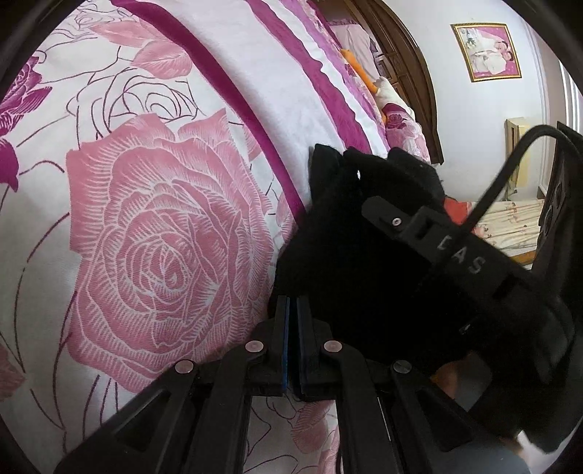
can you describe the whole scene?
it's a wide-angle view of a bedroom, with a bed covered in a white spread that has big pink roses and magenta stripes. a black gripper reaches in from the bottom and right, near a piece of black cloth on the bed. in the background there's a dark wooden headboard and a framed picture on a pale wall.

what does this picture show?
a black gripper is over a bed with a white and pink floral bedspread, next to some dark fabric lying on it.

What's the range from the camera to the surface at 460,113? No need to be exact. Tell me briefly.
It's 134 cm away.

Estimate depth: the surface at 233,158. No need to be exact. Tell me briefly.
About 11 cm from the camera.

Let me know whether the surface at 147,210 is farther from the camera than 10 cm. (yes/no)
no

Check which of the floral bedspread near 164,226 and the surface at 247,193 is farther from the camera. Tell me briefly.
The surface at 247,193 is the farther one.

